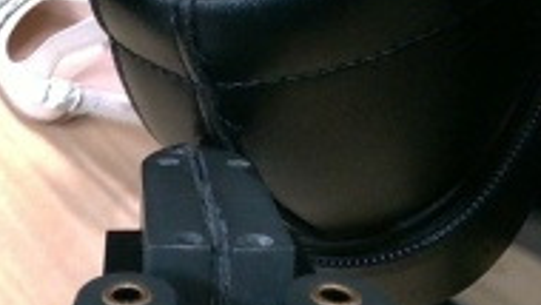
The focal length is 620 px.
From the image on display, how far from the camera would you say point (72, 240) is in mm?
307

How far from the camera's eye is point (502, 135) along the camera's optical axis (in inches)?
5.73

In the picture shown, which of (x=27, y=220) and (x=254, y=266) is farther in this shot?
(x=27, y=220)

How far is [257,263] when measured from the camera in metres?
0.08

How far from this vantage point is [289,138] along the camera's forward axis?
116 mm

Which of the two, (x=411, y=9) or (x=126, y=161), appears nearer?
(x=411, y=9)

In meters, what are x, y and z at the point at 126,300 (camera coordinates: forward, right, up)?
(0.072, -0.017, -0.018)

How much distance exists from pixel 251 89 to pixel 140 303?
0.152 ft

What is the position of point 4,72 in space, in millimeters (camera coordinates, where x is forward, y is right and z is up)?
(355, -161, 49)

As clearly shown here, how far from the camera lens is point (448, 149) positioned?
0.434ft

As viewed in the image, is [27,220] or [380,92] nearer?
[380,92]

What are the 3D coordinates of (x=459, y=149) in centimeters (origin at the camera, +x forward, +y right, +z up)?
(13.5, 3.7, 0.0)

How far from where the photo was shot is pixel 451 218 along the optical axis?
0.14 meters

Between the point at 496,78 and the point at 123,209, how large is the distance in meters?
0.23

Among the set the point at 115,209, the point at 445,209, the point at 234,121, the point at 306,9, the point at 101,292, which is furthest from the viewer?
the point at 115,209

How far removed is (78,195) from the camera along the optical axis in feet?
1.07

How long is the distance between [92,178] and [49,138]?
4.8cm

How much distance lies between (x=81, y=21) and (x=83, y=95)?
0.411 ft

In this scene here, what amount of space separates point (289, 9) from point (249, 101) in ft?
0.07

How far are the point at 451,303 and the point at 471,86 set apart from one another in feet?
0.52

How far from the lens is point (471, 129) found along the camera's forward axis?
13.2 centimetres

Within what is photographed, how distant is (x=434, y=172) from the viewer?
136mm

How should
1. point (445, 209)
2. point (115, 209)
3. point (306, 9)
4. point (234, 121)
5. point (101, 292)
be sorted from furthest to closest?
point (115, 209) → point (445, 209) → point (234, 121) → point (306, 9) → point (101, 292)
